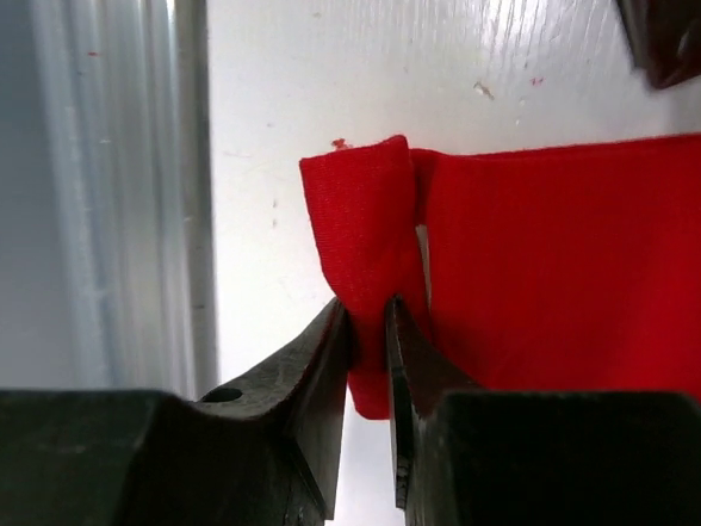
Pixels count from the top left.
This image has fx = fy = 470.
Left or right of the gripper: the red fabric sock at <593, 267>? right
